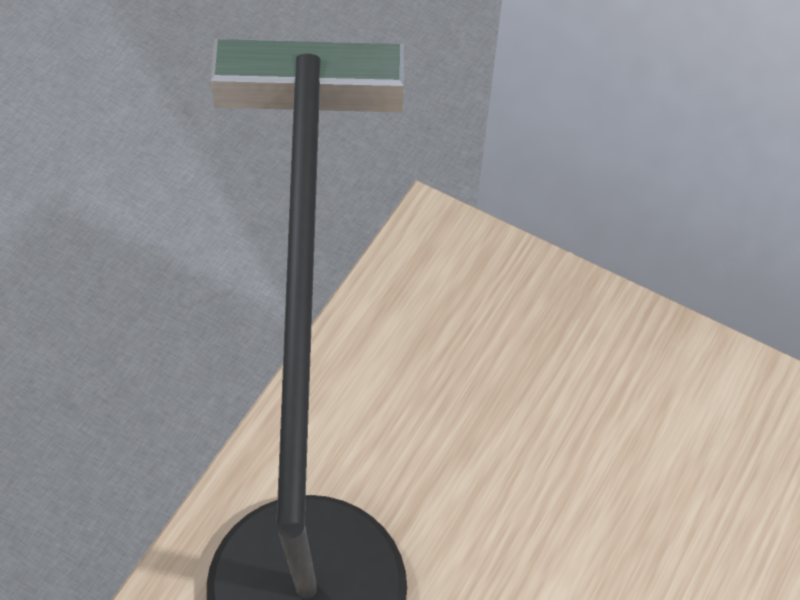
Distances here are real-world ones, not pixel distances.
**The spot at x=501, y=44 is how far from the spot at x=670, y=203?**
about 18 cm

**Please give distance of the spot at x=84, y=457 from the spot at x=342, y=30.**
about 83 cm

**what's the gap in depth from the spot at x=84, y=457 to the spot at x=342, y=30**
about 43 cm

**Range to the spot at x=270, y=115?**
about 226 cm

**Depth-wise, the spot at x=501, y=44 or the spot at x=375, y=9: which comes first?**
the spot at x=501, y=44

